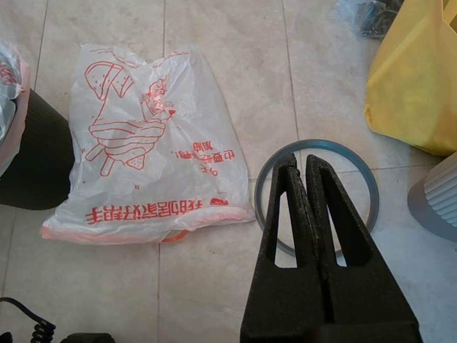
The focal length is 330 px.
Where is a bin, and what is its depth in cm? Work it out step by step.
Pixel: (37, 161)
Opposite edges: (10, 206), (65, 119)
Apparent span = √((65 − 10)² + (206 − 119)²) = 103 px
Physical span ≈ 19.0 cm
Depth = focal length × physical span ÷ apparent span = 330 × 19.0 ÷ 103 = 60.9 cm
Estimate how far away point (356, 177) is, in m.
0.707
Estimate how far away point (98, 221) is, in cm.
55.7
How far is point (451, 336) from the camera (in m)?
0.613
